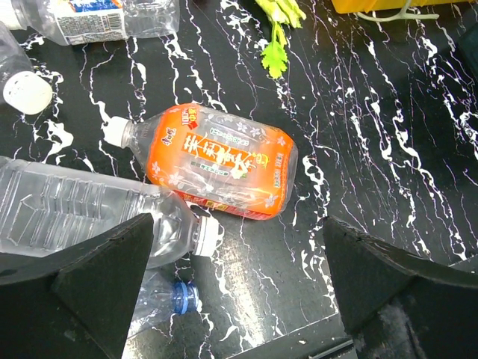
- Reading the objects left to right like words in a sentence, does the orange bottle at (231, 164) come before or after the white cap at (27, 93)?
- after
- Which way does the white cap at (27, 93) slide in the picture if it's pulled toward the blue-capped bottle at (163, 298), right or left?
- right
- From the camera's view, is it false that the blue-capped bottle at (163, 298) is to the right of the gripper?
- yes
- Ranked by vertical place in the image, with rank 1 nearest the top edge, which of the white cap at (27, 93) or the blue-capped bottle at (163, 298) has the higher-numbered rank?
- the blue-capped bottle
